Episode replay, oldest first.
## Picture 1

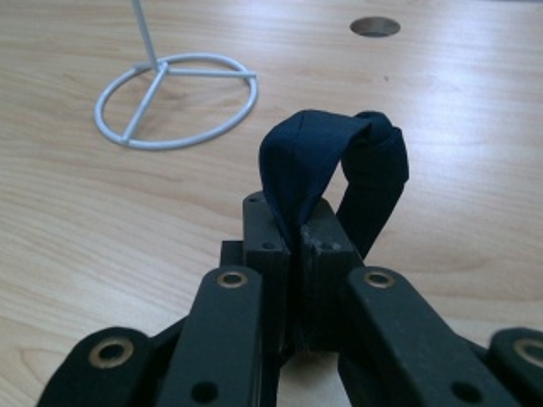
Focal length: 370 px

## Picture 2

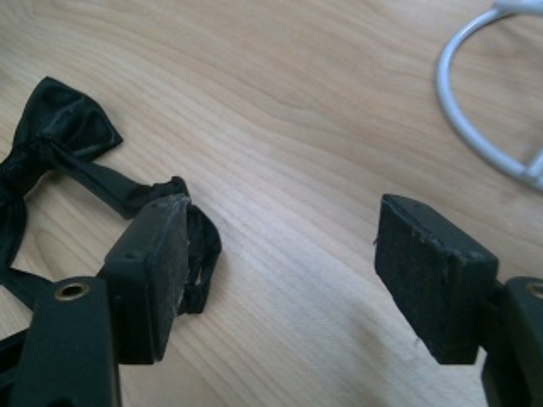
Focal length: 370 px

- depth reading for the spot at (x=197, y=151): 0.18 m
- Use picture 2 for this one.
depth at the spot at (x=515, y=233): 0.14 m
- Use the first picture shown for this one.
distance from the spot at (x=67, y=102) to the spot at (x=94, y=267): 0.19 m
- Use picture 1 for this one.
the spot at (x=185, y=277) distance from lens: 0.20 m
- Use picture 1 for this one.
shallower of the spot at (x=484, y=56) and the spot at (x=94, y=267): the spot at (x=94, y=267)
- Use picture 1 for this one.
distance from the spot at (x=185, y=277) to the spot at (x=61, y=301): 0.07 m
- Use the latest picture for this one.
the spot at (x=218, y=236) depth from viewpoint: 0.14 m
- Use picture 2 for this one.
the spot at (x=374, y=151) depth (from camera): 0.17 m
